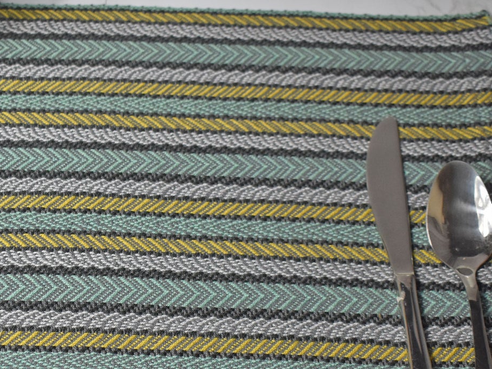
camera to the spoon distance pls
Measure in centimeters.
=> 52.7 centimetres.
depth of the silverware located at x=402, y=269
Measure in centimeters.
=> 52.0 centimetres.
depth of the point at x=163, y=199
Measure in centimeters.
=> 53.8 centimetres.
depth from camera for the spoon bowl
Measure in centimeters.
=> 53.6 centimetres.
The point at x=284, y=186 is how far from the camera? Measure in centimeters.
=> 54.5 centimetres.
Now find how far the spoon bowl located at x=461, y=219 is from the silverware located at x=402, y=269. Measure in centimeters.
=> 4.6 centimetres.
